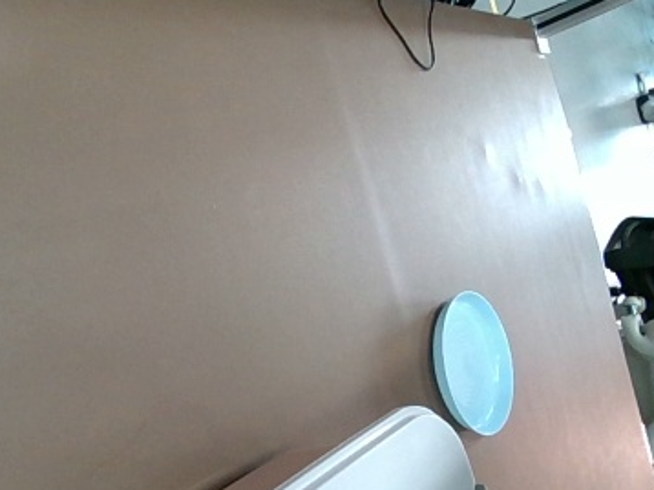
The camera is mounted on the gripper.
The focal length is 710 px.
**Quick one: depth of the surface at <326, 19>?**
About 85.4 cm from the camera.

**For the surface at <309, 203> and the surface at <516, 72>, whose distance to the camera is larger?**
The surface at <516, 72> is the farther one.

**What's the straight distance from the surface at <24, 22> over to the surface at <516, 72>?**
They're about 98.9 cm apart.

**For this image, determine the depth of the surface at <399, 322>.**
I'd say 82.7 cm.

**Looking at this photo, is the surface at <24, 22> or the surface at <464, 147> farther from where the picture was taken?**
The surface at <464, 147> is further away.

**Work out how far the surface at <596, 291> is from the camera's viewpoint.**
It's about 142.9 cm away.

